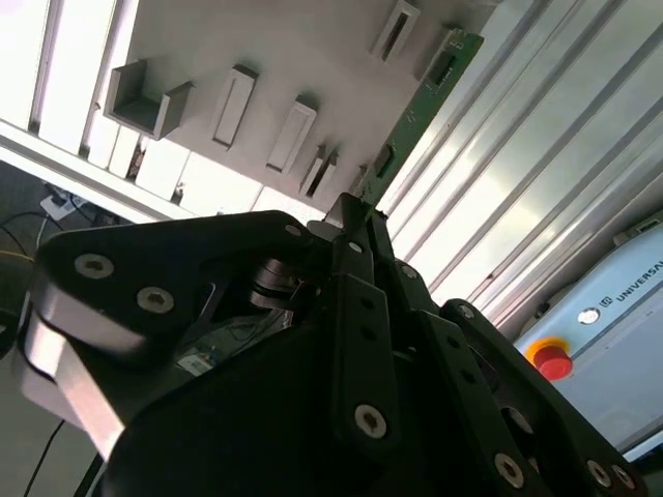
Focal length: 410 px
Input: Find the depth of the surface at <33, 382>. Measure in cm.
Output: 7.7 cm
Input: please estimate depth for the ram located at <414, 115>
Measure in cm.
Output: 15.5 cm
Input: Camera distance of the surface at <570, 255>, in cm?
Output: 35.3 cm
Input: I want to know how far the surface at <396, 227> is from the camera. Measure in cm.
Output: 34.8 cm
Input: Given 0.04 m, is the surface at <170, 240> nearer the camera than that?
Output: no
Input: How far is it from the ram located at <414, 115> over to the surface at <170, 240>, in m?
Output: 0.107 m
